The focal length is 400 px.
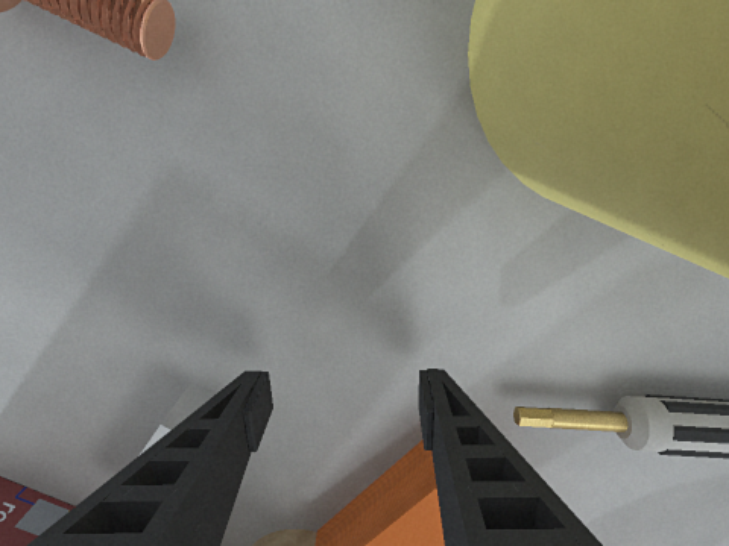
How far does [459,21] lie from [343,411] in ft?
0.365

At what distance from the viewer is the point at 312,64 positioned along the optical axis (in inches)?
3.65

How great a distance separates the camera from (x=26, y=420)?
0.429ft

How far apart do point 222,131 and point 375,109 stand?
38 mm

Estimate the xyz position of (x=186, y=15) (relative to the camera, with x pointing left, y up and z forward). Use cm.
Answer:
(3.9, 5.7, 9.0)

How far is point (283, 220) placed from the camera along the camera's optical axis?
106 millimetres

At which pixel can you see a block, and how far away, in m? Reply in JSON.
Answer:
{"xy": [392, 508], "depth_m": 0.120}

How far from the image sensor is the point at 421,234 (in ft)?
0.348

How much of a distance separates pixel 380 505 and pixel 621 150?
0.123m

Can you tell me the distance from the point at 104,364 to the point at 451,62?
0.420 feet

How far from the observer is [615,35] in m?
0.037

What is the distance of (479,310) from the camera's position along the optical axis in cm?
11.4

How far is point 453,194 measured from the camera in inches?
4.02

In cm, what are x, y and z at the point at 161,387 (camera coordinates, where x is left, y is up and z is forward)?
(6.2, -3.5, 12.5)

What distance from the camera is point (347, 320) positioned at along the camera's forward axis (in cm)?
11.6

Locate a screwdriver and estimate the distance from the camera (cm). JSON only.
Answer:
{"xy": [720, 428], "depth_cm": 10.9}
